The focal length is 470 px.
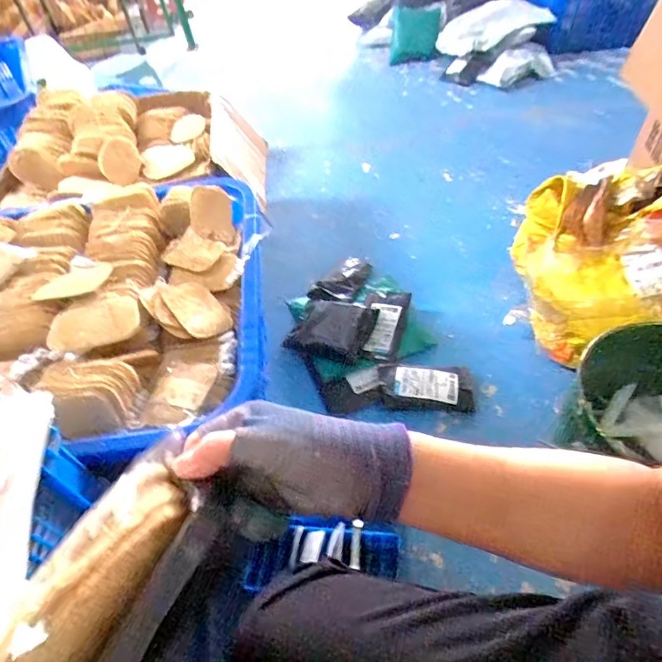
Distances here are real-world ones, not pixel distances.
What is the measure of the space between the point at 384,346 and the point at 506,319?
28.5 centimetres

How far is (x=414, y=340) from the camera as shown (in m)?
1.076

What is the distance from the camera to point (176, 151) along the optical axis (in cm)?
107.7

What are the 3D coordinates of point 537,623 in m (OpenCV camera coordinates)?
(0.163, 0.231, 0.368)

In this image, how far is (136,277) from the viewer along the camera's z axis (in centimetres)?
69.5

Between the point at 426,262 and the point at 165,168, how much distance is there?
2.416 feet

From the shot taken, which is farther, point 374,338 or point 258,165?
point 258,165

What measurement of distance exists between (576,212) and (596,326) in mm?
222

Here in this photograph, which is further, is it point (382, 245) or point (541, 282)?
point (382, 245)

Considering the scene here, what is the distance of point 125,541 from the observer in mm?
223

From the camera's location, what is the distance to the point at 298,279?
1514 millimetres

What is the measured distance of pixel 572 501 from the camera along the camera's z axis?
29.5 centimetres

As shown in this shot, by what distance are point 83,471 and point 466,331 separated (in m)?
0.877

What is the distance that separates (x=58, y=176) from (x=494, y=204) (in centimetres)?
123.9

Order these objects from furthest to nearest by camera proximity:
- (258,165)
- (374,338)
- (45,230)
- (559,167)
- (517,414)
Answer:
(559,167)
(258,165)
(374,338)
(517,414)
(45,230)

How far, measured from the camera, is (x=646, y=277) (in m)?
0.841

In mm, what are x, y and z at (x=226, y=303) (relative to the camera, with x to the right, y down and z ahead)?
(-164, -42, 729)

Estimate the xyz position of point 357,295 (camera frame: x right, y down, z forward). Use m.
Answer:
(0.068, -0.091, 1.201)

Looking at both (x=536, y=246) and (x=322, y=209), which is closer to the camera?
(x=536, y=246)

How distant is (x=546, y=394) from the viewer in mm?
964

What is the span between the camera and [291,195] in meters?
1.562

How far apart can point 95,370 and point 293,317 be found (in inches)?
24.35

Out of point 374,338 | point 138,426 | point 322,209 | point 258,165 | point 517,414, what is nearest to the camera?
point 138,426
